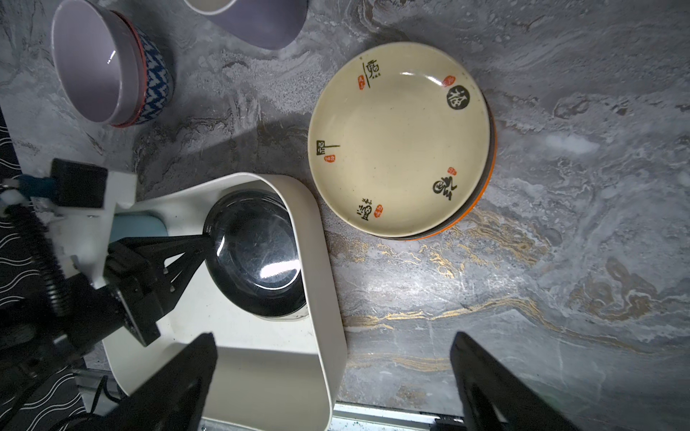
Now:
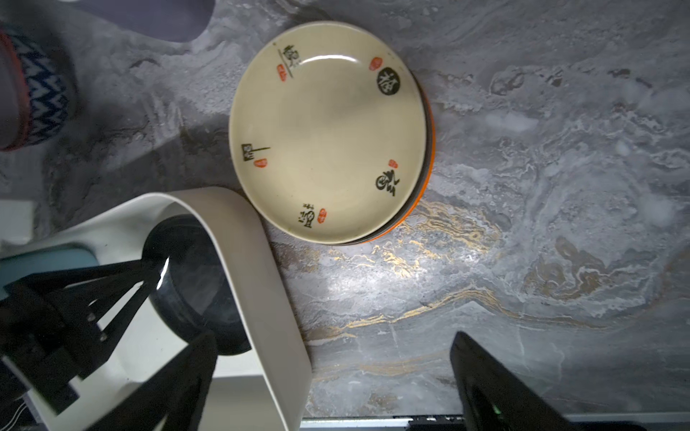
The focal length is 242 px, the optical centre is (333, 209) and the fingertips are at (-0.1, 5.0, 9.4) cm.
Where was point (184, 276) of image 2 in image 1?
[244, 251]
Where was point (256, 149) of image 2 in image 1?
[328, 145]
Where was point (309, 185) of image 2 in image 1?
[371, 182]
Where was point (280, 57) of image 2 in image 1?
[363, 69]
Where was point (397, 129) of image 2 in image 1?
[460, 140]
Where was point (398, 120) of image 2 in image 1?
[462, 133]
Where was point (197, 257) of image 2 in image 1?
[253, 236]
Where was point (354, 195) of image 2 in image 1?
[411, 195]
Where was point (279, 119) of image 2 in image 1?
[352, 121]
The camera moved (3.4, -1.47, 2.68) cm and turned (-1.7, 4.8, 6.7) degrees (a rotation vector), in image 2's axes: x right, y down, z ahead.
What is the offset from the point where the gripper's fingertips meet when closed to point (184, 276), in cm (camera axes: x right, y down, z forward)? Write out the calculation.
Match in image 1: (244, 251)
Lens distortion: small
With the camera's turn undone = (244, 251) rotated by (1.7, -4.8, -6.7) degrees = (226, 257)
Shift in x = 226 - 184 = 42 px
Pixels from centre = 226 - 333 = -107 px
Depth = (focal length * move right - pixels from centre * move ahead) / shift = (242 * 3.4 - (-107) * 2.68) / 42 = (822.8 - (-286.76)) / 42 = 1109.56 / 42 = 26.4 cm
Right of the camera ≈ -16.2 cm
Down from the camera ≈ 6.8 cm
Offset = (right, down, depth) - fingertips = (-16.2, 6.8, 26.4) - (-0.1, 5.0, 9.4) = (-16.1, 1.8, 17.0) cm
If I closed now, would that point be between the fingertips? no
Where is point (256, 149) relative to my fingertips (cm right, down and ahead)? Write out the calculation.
Match in image 1: (328, 145)
Lens distortion: small
With the camera's turn undone = (328, 145) rotated by (1.7, -4.8, -6.7) degrees = (300, 139)
Shift in x = 300 - 256 = 44 px
Pixels from centre = 300 - 333 = -33 px
Depth = (focal length * move right - pixels from centre * move ahead) / shift = (242 * 3.4 - (-33) * 2.68) / 44 = (822.8 - (-88.44)) / 44 = 911.24 / 44 = 20.7 cm
Right of the camera ≈ -6.6 cm
Down from the camera ≈ -4.8 cm
Offset = (right, down, depth) - fingertips = (-6.6, -4.8, 20.7) - (-0.1, 5.0, 9.4) = (-6.5, -9.8, 11.3) cm
If I closed now, would that point be between the fingertips? no
